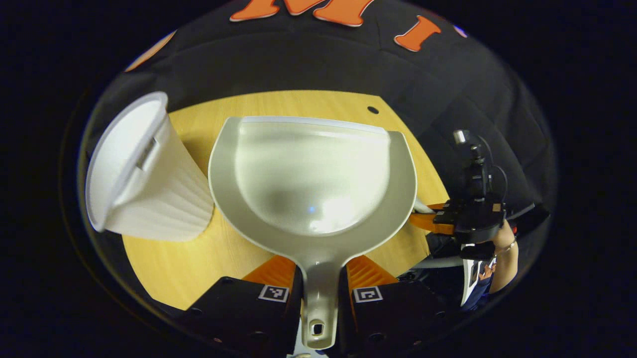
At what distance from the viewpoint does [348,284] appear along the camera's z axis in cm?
7.5

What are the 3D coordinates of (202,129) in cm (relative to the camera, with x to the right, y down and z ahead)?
(-30.0, -15.1, 30.5)

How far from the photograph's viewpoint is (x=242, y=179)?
151mm

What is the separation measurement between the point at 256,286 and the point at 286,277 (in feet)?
0.080

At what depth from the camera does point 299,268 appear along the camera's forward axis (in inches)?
3.91

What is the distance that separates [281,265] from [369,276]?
63 mm

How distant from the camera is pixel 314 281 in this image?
0.298 ft

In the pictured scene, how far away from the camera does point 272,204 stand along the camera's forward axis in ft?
0.502

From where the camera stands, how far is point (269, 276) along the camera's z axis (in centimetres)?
8.2

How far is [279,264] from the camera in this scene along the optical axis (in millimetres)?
99

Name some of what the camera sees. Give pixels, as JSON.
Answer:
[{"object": "dustpan", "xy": [313, 184]}, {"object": "white ribbed garbage bin", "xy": [149, 174]}]

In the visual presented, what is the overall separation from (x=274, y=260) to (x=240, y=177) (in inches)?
3.89

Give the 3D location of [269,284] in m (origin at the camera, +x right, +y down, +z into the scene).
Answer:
(-0.030, 0.072, 0.073)

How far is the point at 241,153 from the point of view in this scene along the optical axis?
154 millimetres

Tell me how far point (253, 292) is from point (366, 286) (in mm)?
64
